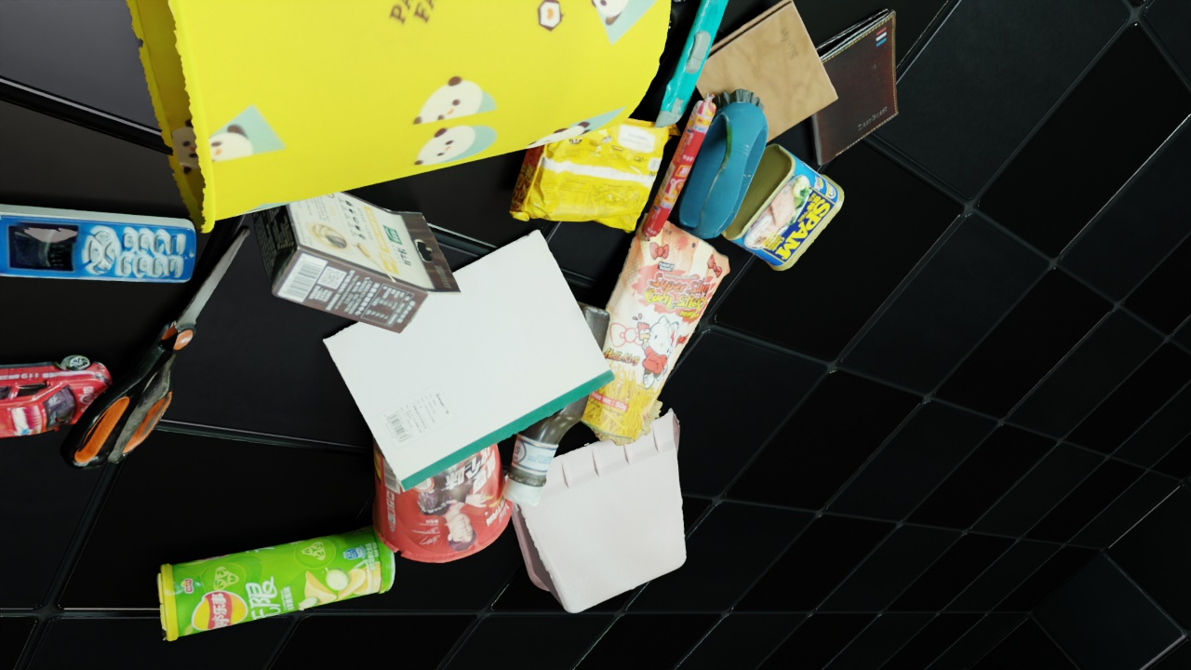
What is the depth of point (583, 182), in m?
0.69
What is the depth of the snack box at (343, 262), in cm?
62.3
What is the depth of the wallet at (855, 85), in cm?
79.3
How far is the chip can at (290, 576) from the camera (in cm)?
85.6
